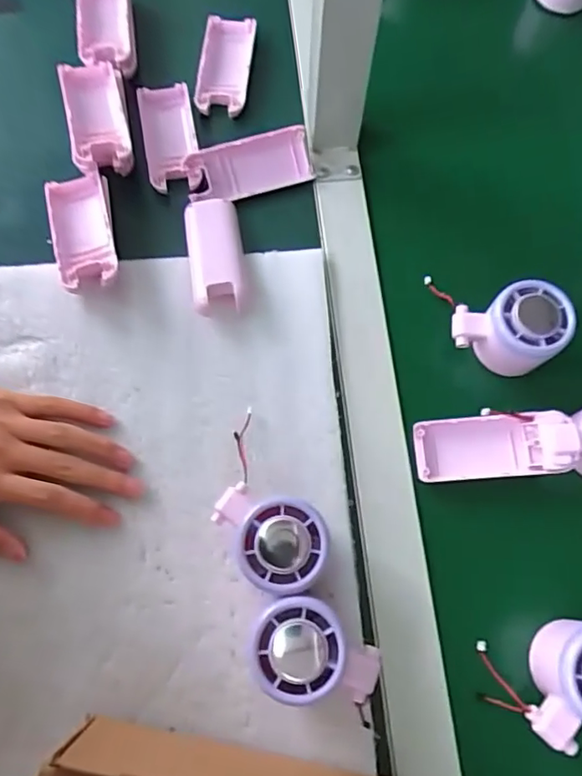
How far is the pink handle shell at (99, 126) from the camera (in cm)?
46.6
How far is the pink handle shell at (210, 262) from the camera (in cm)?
43.4
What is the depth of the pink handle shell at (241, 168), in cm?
46.1
